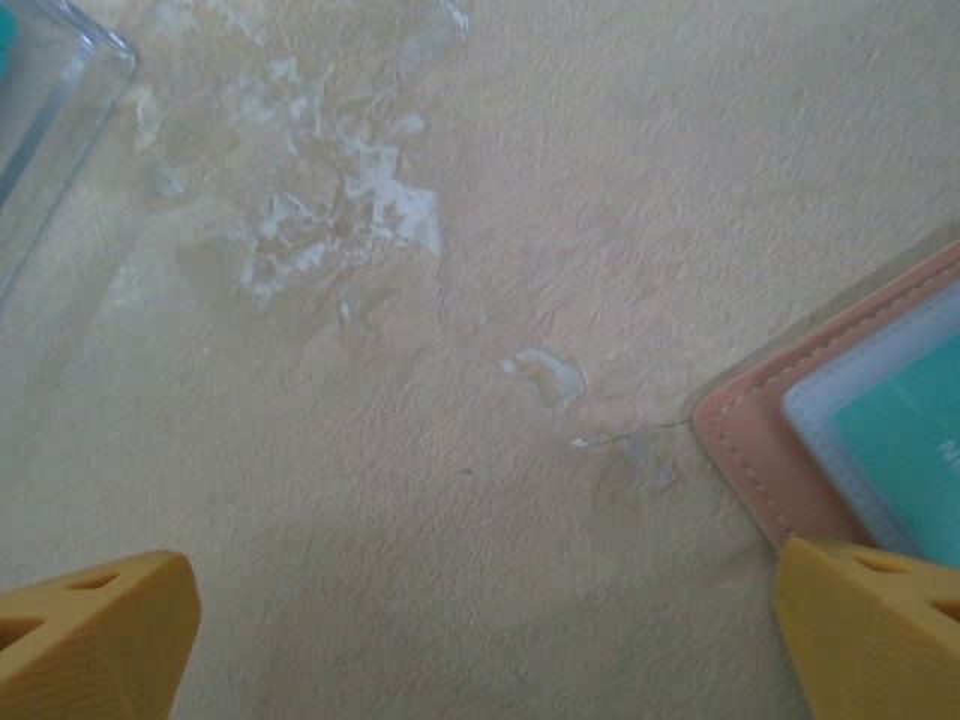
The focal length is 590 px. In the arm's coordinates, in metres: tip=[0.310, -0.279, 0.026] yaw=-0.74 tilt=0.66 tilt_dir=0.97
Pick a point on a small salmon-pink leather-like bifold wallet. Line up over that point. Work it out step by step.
Small salmon-pink leather-like bifold wallet: pixel (747, 435)
Going straight down, the gripper lands at: (484, 561)
Error right in the picture ≈ 0.045 m
Error up in the picture ≈ 0.022 m
Picture right, in the arm's axes = (cos(yaw), sin(yaw)) = (cos(-0.74), sin(-0.74)) = (0.738, -0.674)
Picture up, in the arm's axes = (-sin(yaw), cos(yaw)) = (0.674, 0.738)
Move = error right × picture right + error up × picture up = 0.045 × (0.738, -0.674) + 0.022 × (0.674, 0.738) = (0.048, -0.014) m
Target = tip + move = (0.310, -0.279) + (0.048, -0.014) = (0.358, -0.293) m
Length of the move = √(0.048² + (-0.014)²) = 0.050 m
Lined up before moving (within 0.02 m)? 0.050 ≥ 0.02, so no
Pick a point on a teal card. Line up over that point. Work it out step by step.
Teal card: pixel (897, 428)
Going straight down, the gripper lands at: (484, 561)
Error right in the picture ≈ 0.067 m
Error up in the picture ≈ 0.023 m
Picture right, in the arm's axes = (cos(yaw), sin(yaw)) = (cos(-0.74), sin(-0.74)) = (0.738, -0.674)
Picture up, in the arm's axes = (-sin(yaw), cos(yaw)) = (0.674, 0.738)
Move = error right × picture right + error up × picture up = 0.067 × (0.738, -0.674) + 0.023 × (0.674, 0.738) = (0.065, -0.028) m
Target = tip + move = (0.310, -0.279) + (0.065, -0.028) = (0.375, -0.307) m
Length of the move = √(0.065² + (-0.028)²) = 0.071 m
Lined up before moving (within 0.02 m)? 0.071 ≥ 0.02, so no
